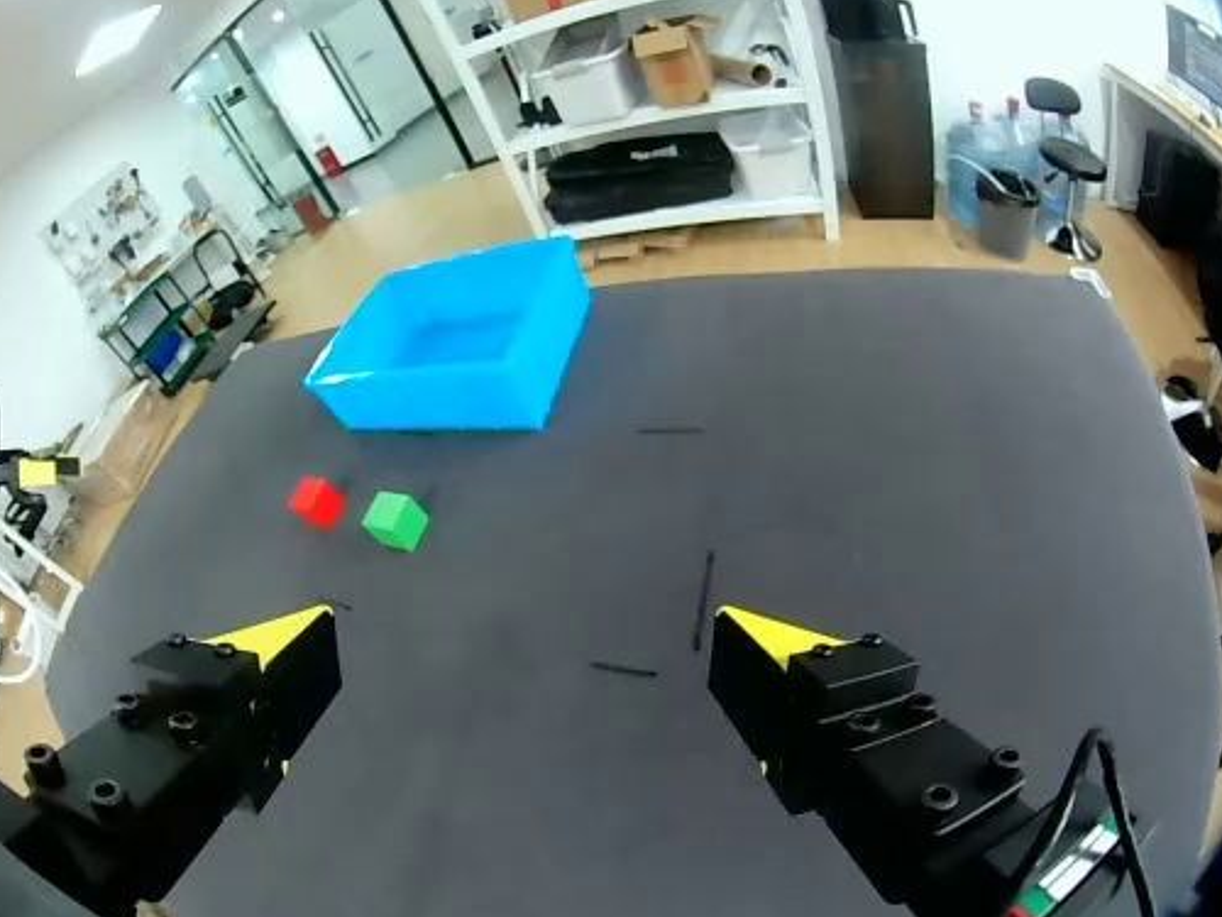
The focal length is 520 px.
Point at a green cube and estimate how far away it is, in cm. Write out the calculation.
Position in the image: (399, 522)
Endpoints: (369, 506), (423, 534)
Size in pixels = √((423 − 369)² + (534 − 506)²) = 61 px
True size ≈ 4.5 cm
Depth = focal length × true size / size in pixels = 520 × 4.5 / 61 = 38.4 cm
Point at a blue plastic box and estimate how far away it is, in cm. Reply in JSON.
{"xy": [458, 343], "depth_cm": 51.2}
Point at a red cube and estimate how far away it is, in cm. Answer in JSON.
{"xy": [316, 502], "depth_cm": 39.8}
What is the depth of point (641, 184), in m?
1.686
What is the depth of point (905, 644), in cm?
19.6
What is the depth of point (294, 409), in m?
0.568
